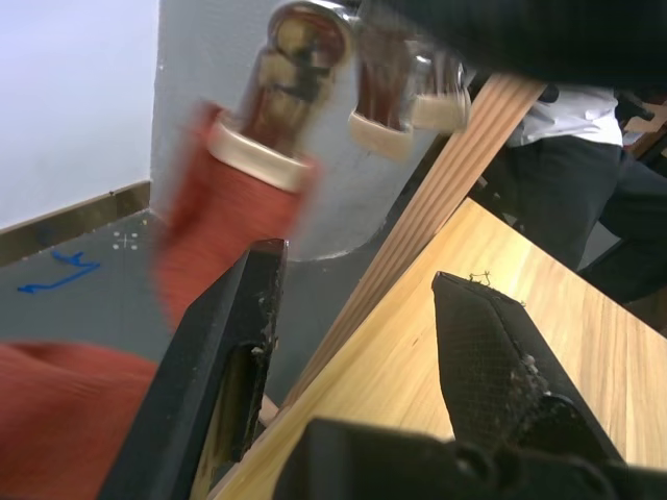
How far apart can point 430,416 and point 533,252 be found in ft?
0.898

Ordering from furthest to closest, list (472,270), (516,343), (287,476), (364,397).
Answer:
(472,270)
(364,397)
(516,343)
(287,476)

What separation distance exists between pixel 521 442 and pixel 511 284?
40.8cm

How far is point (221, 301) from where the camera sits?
71 mm

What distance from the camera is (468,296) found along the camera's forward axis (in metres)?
0.085

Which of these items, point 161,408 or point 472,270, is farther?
point 472,270

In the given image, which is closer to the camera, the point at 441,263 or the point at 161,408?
the point at 161,408

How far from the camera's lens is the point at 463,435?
7.7 cm

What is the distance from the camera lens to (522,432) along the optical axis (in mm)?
62

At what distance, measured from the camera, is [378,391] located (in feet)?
1.005

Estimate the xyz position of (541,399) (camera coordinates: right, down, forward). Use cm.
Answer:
(3.1, 2.2, 6.1)

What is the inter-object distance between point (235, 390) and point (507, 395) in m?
0.044

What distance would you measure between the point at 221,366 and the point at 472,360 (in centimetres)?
4.6

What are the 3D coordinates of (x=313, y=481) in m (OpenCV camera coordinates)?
(-0.002, 0.024, 0.042)

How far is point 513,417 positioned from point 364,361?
0.266 m

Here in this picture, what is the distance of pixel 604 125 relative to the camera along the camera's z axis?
88.1 centimetres

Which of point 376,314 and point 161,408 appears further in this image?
point 376,314

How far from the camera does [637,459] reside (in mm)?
319

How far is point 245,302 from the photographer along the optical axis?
7.0cm

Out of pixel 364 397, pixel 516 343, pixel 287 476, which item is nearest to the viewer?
pixel 287 476

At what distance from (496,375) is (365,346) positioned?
0.271 meters

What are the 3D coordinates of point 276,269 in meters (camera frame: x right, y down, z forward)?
(-0.011, 0.004, 0.080)

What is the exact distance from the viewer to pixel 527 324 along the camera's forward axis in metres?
0.074
